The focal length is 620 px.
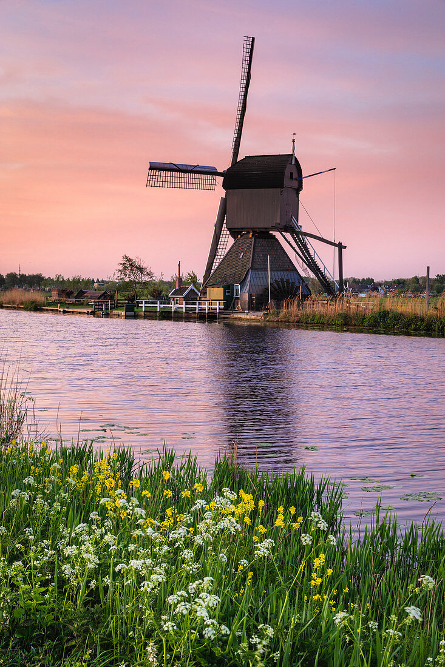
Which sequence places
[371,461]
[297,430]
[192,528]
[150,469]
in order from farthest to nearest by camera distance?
[297,430], [371,461], [150,469], [192,528]

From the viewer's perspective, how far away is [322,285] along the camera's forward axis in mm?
42188

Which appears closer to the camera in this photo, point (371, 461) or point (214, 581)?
point (214, 581)

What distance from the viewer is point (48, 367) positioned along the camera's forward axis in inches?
706

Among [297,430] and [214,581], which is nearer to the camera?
[214,581]

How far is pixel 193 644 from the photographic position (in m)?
2.71

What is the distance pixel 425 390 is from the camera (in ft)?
46.0

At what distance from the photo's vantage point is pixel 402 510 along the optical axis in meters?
5.80

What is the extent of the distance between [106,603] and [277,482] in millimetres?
2245

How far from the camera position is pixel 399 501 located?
6.07 m

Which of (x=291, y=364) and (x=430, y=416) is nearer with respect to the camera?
(x=430, y=416)

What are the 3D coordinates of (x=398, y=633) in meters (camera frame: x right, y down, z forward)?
(0.76, 1.30, 2.69)

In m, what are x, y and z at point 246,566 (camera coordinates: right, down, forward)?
(0.13, 1.25, 3.33)

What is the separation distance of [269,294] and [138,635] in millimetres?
41540

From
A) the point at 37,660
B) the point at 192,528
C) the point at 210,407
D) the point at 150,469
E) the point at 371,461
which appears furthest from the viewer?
the point at 210,407

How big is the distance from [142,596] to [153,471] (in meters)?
2.51

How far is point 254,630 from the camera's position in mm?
3004

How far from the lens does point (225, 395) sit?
43.4ft

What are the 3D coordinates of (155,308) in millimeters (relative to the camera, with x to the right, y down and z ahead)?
(-6434, -2427, 60031)

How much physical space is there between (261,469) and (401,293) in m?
29.1

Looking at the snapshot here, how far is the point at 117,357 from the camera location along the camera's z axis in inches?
820

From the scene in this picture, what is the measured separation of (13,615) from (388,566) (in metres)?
2.43

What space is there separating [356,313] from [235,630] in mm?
33452
